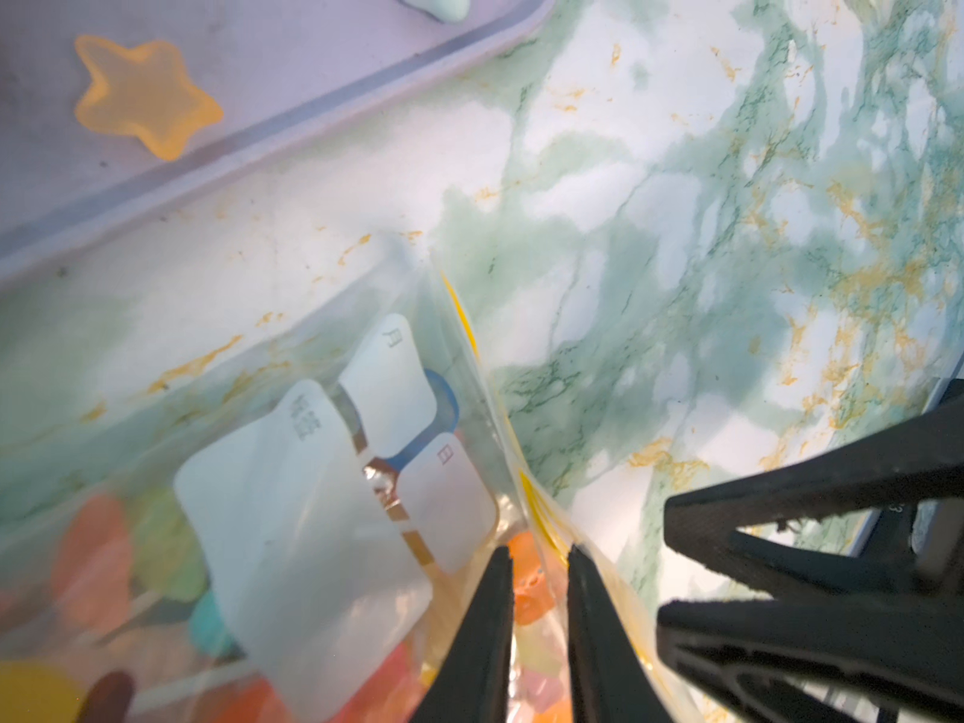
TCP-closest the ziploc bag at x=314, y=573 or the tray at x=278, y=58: The ziploc bag.
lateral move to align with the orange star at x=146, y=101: Left: 8 cm.
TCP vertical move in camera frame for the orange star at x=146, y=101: Up.
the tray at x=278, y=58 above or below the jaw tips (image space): Above.
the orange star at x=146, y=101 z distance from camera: 8 cm.
